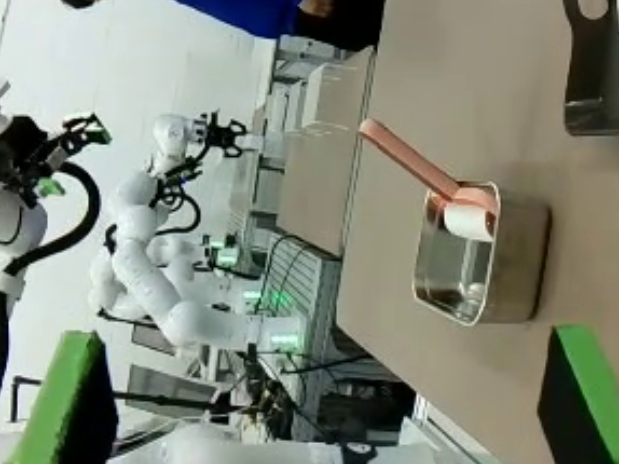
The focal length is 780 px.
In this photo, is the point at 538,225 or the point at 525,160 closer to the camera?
the point at 538,225

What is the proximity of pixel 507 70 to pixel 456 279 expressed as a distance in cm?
22.4

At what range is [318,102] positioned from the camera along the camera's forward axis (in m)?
2.384

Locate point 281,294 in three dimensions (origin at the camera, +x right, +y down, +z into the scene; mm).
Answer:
(-97, 217, 2705)

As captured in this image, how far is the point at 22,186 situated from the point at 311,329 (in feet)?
4.332

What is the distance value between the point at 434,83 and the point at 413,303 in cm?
28.6

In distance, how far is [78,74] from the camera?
180.96 inches

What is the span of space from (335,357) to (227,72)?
2.955 m

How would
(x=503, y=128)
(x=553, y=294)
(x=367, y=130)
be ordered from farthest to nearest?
(x=503, y=128), (x=367, y=130), (x=553, y=294)

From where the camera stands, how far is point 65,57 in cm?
456.2

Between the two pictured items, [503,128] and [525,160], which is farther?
[503,128]

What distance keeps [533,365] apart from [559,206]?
0.138 m

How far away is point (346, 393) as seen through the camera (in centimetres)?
231.5

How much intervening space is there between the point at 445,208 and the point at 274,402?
5.540 ft

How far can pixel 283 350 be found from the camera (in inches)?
88.46

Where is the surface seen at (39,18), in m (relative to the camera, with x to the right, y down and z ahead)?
(-1.667, -1.273, 4.493)

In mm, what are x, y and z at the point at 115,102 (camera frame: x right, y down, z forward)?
(-1196, -776, 4671)

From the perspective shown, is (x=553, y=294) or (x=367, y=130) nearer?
(x=553, y=294)

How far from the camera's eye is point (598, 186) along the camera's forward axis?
0.588 metres

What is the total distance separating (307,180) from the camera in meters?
2.685

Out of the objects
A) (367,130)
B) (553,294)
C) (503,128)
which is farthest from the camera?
(503,128)

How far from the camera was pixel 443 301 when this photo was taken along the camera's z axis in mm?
782

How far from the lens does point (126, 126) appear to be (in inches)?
185.43
